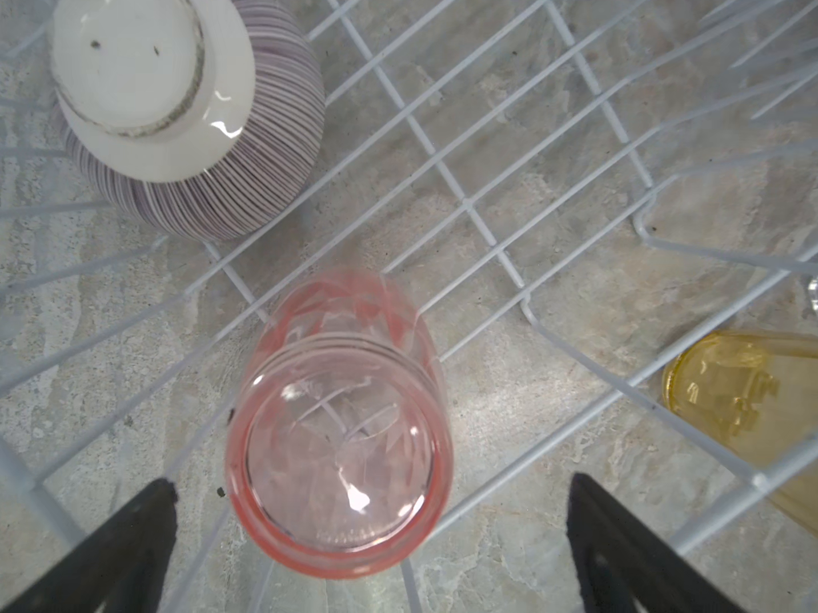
Prompt: From the TCP, which is closer: the dish rack at pixel 763,83 or the pink tumbler at pixel 340,509? Tell me briefly.
Response: The pink tumbler.

